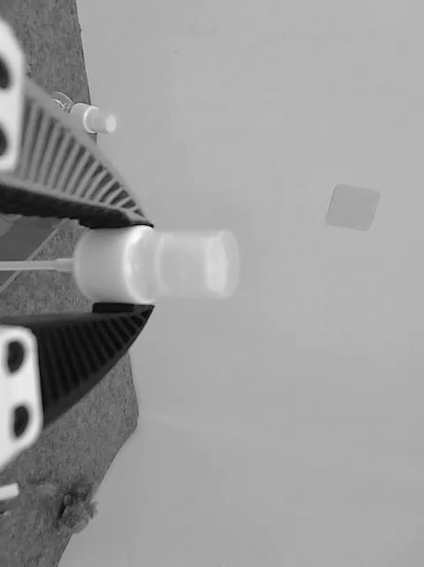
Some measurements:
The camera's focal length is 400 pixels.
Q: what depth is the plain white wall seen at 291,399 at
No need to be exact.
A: Around 71 centimetres
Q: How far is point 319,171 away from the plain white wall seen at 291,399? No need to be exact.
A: Around 41 centimetres
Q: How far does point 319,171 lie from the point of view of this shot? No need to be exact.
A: Around 49 centimetres
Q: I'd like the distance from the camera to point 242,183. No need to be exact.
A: Around 54 centimetres
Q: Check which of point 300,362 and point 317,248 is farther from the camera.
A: Point 300,362
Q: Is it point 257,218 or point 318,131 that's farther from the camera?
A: Point 257,218
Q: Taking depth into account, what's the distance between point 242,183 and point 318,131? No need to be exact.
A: Around 11 centimetres
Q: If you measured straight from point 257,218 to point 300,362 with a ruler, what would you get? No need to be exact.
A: Around 26 centimetres
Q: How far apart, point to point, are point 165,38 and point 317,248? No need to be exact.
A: Around 33 centimetres
